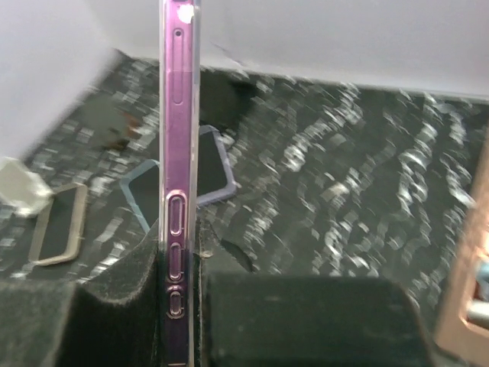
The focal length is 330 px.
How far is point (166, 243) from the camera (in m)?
0.10
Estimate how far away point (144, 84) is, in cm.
77.4
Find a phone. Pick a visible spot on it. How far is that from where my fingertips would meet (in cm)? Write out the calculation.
Where the fingertips would meet: pixel (183, 226), depth ≈ 14.9 cm
Phone: pixel (182, 206), depth ≈ 9.7 cm
Forward = object depth - fingertip depth = 9.7 - 14.9 = -5.2 cm
Right of the fingertips ≈ 0.3 cm
Down from the fingertips ≈ -1.2 cm
Straight-line distance = √(forward² + right² + down²) = √((-5.2)² + 0.3² + (-1.2)²) = 5.3 cm
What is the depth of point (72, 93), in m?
0.86
